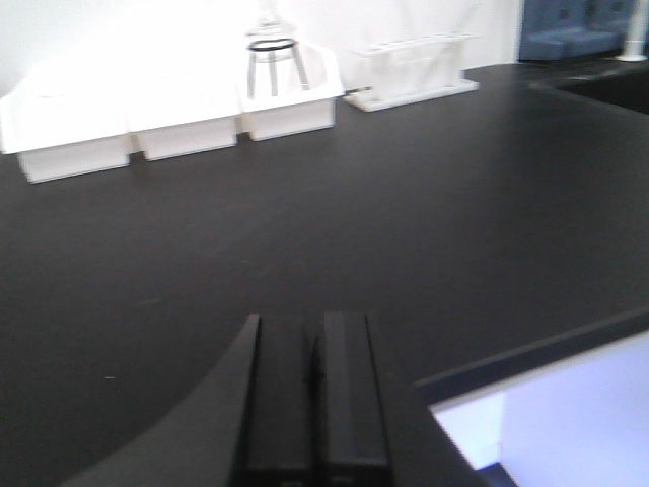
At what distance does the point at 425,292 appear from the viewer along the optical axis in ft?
1.277

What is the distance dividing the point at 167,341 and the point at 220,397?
30.2cm

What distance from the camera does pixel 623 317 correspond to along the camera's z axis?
1.127ft

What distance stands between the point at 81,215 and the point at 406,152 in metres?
0.410

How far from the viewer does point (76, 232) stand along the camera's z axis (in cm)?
54.6

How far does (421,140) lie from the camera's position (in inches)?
27.45

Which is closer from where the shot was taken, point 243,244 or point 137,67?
point 243,244

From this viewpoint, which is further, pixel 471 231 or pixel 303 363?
pixel 471 231

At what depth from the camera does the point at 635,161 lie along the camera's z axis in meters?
0.564

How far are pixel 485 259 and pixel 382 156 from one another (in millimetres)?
270

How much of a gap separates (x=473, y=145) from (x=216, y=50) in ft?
1.614

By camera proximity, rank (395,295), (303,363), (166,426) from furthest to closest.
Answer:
(395,295)
(303,363)
(166,426)

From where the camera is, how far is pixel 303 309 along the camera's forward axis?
15.13 inches

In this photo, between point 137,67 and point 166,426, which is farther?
point 137,67

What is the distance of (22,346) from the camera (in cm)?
37.7

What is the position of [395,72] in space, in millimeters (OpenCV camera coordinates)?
(146, -256, 861)

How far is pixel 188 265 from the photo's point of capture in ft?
1.510

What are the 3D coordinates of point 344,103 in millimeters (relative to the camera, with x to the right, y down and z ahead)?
(60, -213, 909)

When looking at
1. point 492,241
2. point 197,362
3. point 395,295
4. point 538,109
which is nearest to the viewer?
point 197,362

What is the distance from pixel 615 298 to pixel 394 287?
0.513ft

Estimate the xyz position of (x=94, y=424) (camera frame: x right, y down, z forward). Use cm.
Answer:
(-13.1, 12.3, 30.4)

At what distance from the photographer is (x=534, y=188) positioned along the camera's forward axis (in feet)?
1.742

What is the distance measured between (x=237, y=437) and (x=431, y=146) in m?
0.638
